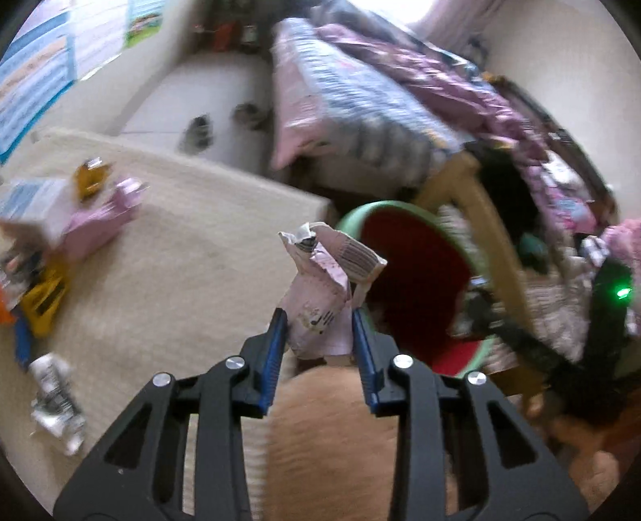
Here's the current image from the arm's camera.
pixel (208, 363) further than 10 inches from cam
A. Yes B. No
B. No
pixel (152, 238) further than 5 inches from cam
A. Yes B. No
A. Yes
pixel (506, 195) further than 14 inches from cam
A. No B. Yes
B. Yes
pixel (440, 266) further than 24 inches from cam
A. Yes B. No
B. No
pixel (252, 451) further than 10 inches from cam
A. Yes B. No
B. No
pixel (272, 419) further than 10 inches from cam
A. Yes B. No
B. No
